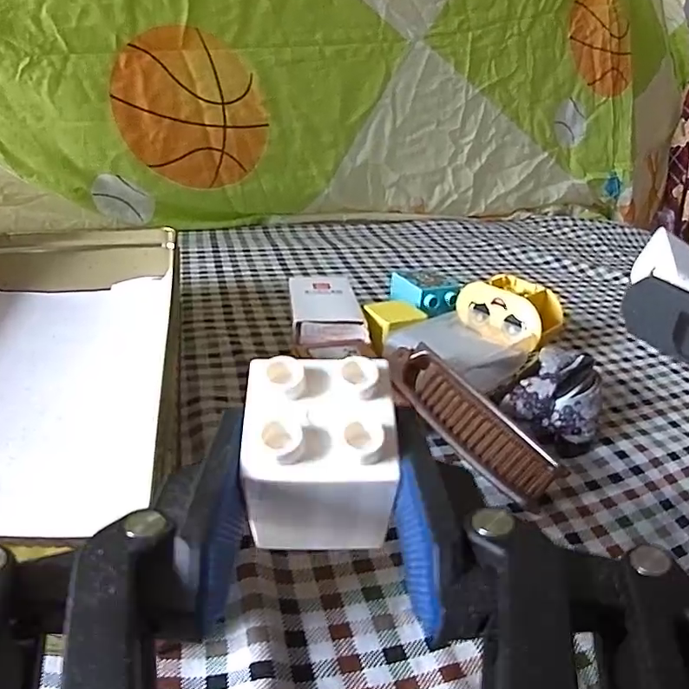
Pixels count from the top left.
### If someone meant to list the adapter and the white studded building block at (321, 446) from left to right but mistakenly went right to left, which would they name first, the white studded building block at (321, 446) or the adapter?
The adapter.

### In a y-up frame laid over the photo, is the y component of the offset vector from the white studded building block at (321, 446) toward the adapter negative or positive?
Positive.

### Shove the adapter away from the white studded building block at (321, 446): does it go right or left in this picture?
Right.

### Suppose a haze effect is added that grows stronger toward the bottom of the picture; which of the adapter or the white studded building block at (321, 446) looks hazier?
The white studded building block.

